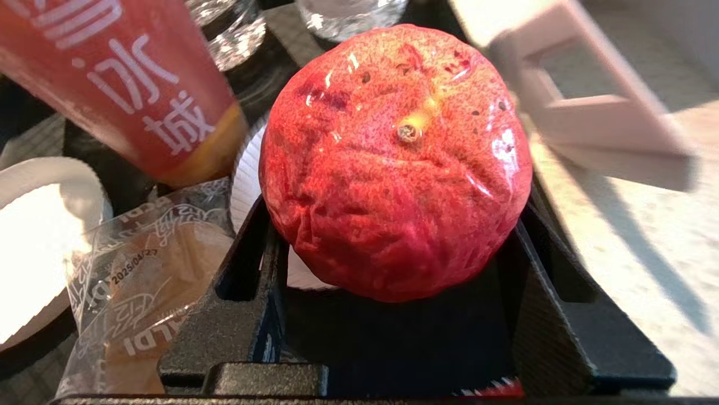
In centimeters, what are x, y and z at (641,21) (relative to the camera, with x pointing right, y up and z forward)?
(14.8, 9.3, 19.2)

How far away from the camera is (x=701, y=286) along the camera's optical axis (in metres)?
0.132

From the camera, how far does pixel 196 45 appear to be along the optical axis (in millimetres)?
149

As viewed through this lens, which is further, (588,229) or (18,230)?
(18,230)

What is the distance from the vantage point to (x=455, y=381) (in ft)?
0.418

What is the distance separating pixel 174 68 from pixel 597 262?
7.02 inches

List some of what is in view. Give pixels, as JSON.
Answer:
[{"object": "red fruit", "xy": [395, 163]}]

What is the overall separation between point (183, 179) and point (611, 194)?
194mm

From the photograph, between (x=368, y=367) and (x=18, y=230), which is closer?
(x=368, y=367)

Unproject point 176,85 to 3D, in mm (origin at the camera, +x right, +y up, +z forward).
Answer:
(-71, 44, 144)

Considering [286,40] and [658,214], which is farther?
[286,40]

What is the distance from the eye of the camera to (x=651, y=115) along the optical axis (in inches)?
4.05

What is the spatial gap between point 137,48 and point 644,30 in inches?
9.25

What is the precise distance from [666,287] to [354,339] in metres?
0.117

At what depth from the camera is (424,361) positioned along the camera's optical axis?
0.132 metres

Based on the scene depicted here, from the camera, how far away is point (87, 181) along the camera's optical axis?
20.7 cm

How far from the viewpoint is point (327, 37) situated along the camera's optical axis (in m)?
0.231

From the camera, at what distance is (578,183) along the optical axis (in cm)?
15.7
